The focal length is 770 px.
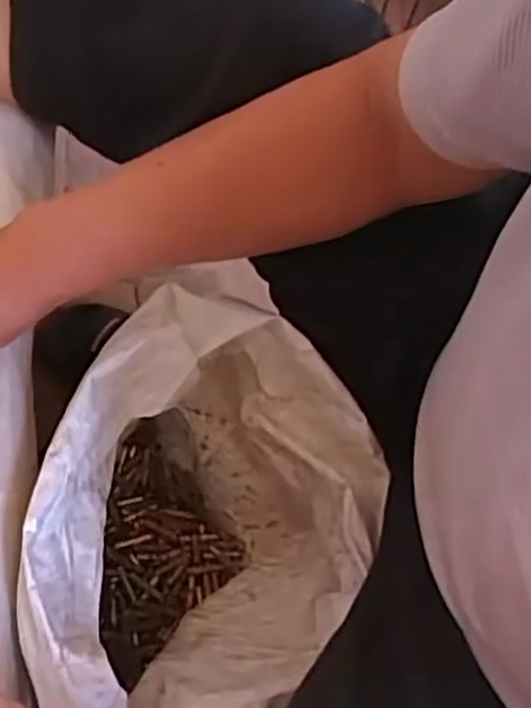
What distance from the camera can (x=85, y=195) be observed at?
17.52 inches

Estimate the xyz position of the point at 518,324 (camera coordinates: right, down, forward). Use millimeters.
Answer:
(110, -13, 359)

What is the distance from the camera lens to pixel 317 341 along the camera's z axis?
0.557m

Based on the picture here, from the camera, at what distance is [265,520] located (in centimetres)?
76.6

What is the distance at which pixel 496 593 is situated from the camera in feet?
1.252

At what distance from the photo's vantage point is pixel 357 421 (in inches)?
22.28

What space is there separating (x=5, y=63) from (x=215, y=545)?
50.9cm

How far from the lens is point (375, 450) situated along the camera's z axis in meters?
0.568

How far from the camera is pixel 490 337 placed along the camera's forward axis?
38.9cm

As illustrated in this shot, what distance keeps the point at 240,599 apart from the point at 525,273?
39.1 cm

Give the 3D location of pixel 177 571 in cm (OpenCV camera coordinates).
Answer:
(-9.4, 22.4, 79.1)

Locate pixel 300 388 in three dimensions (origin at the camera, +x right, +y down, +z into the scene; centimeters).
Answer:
(2.4, 2.6, 58.9)

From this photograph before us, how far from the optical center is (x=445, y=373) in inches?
17.74

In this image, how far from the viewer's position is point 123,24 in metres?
0.489
